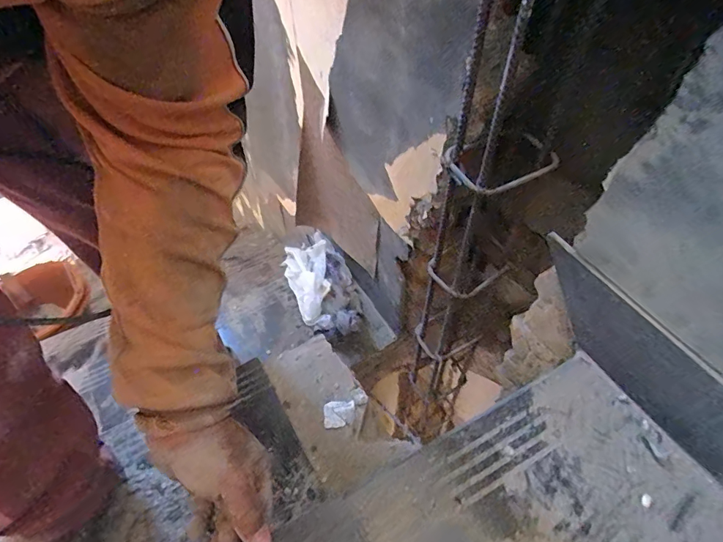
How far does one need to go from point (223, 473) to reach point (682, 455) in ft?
1.318

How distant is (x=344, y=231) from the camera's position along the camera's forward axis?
2.986 ft

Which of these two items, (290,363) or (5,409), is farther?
(290,363)

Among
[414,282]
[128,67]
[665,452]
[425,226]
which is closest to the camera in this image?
[128,67]

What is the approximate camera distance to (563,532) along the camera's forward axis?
35.3 cm

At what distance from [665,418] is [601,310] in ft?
0.373

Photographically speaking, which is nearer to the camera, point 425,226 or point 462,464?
point 462,464

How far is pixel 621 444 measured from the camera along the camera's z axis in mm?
396

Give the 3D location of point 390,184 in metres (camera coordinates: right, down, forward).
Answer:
(0.046, -0.134, 0.670)

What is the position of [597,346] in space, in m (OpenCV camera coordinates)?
(0.244, 0.078, 0.439)

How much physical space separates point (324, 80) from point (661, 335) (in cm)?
60.1

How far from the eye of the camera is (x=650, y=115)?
0.300 m

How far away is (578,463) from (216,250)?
37.0 centimetres

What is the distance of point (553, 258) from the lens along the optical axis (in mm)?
447

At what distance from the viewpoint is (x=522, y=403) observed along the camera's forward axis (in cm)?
42.8

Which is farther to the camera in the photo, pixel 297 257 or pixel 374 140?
pixel 297 257

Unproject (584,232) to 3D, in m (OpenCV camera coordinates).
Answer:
(0.207, -0.036, 0.394)

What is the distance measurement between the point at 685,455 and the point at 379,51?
0.558 meters

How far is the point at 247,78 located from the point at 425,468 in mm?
358

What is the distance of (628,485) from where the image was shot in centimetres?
37.3

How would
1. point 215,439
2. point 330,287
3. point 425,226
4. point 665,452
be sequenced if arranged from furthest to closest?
point 330,287, point 425,226, point 665,452, point 215,439

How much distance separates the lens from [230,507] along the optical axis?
1.049ft

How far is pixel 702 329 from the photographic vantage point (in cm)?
34.0
